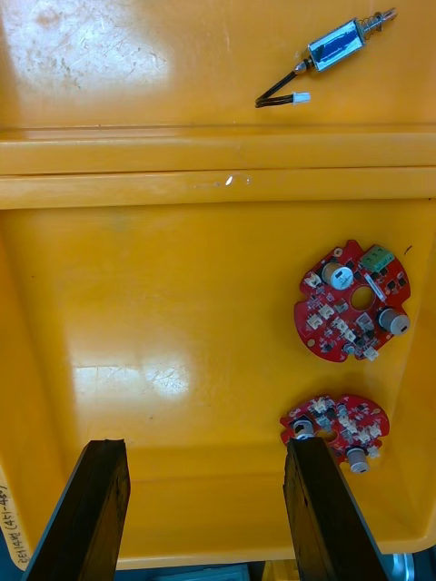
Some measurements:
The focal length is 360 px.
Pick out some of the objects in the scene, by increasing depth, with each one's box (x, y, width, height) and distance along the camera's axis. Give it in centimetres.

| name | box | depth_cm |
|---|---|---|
| small metal solenoid | [255, 8, 142, 100] | 19.5 |
| yellow plastic bin | [0, 0, 436, 568] | 24.2 |
| red circuit board | [294, 240, 117, 122] | 26.3 |
| red circuit board | [280, 395, 110, 68] | 30.0 |

